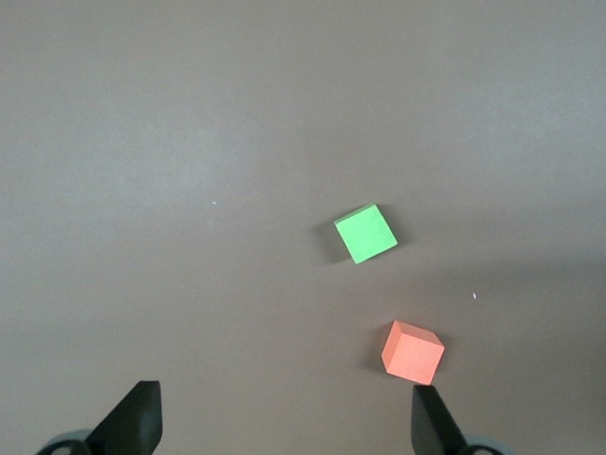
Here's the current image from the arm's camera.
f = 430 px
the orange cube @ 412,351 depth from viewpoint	0.568 metres
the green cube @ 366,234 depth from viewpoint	0.552 metres
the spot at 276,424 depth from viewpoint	0.647 metres
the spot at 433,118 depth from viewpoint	0.592 metres
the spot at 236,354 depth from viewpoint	0.639 metres
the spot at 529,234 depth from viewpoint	0.602 metres
